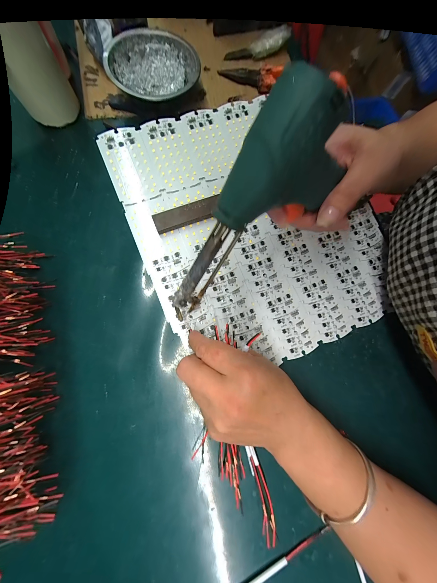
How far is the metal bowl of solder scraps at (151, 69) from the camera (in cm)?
28.6
